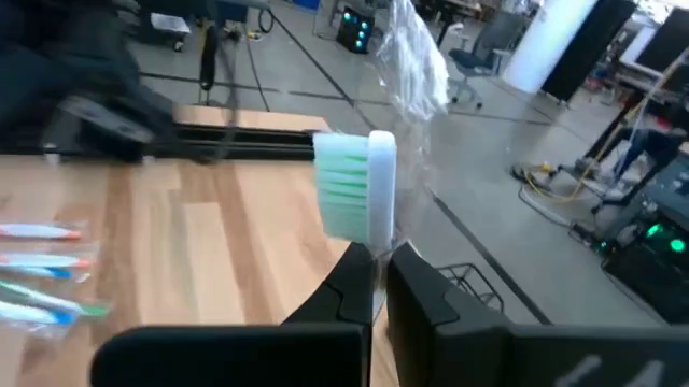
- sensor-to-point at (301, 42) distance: 172 in
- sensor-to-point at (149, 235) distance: 16 in
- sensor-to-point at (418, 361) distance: 3 in
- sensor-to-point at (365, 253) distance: 4 in
